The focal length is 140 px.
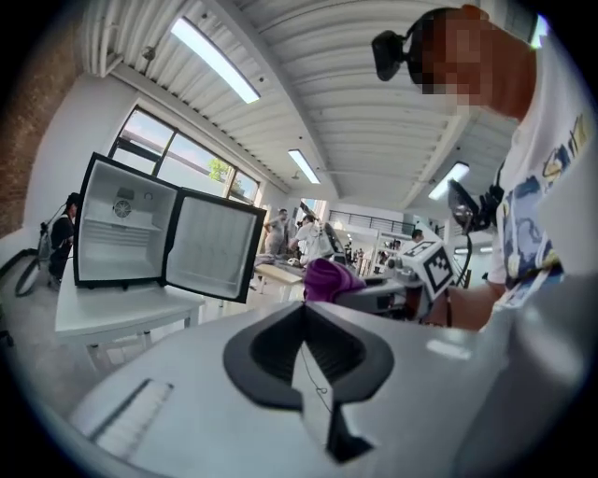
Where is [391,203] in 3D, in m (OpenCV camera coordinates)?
(2.319, -0.758, 3.212)

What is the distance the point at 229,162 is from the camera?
9.674 feet

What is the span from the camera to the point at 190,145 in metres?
2.04

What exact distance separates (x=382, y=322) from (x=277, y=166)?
3767 mm

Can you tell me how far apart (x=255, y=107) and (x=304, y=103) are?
2.453 ft

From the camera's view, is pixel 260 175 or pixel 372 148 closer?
pixel 372 148

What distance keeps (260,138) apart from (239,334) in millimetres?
3022

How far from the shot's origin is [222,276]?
0.54m

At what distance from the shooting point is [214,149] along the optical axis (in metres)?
2.43

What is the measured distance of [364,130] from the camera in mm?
1572

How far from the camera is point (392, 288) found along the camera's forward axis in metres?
0.17

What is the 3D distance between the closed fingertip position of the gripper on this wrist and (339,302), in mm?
101

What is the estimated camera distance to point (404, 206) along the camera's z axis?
303.3 centimetres

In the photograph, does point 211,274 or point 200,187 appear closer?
point 211,274

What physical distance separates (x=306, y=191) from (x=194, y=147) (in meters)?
3.08

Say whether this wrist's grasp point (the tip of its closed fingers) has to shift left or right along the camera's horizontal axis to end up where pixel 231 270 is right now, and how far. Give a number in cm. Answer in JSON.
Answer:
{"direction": "left", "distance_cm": 30.3}

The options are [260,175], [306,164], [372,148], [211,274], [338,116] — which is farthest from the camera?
[260,175]

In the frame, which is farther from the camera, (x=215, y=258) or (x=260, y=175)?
(x=260, y=175)

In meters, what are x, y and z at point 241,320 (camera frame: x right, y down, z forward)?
(-0.036, 0.054, 0.074)

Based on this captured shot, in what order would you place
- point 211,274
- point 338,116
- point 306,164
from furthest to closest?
point 306,164
point 338,116
point 211,274

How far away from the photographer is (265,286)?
9.496 ft

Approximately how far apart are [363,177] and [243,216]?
2962mm

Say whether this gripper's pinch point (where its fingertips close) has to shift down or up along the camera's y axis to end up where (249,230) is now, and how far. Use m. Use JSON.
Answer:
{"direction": "up", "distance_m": 0.067}

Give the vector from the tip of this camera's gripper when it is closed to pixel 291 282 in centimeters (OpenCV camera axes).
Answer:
(-9.3, 41.2, 117.1)

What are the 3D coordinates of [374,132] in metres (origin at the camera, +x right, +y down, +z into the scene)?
(1.004, -1.392, 1.546)

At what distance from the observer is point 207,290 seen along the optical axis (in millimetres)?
502

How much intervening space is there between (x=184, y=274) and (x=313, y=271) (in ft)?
1.94
